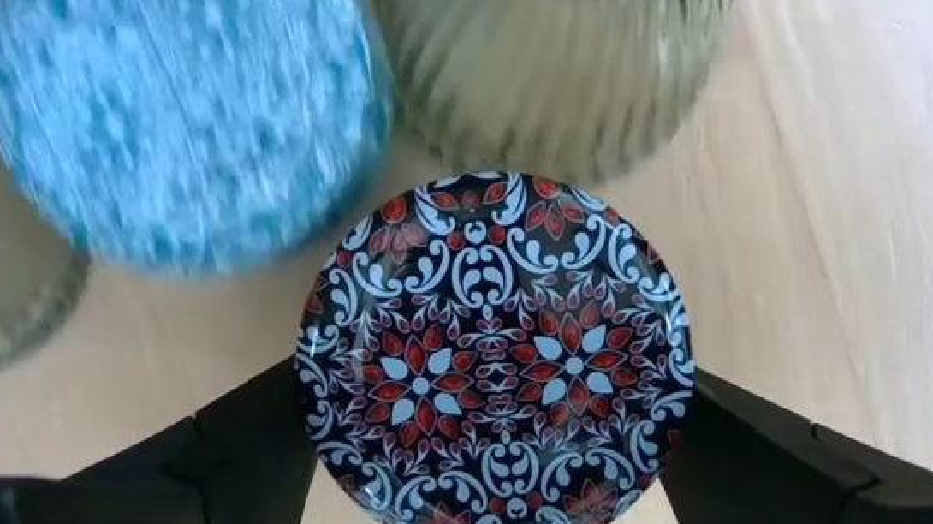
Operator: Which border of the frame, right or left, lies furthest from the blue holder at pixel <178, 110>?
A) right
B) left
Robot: A
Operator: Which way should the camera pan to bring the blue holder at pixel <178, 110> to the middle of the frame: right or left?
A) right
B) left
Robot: B
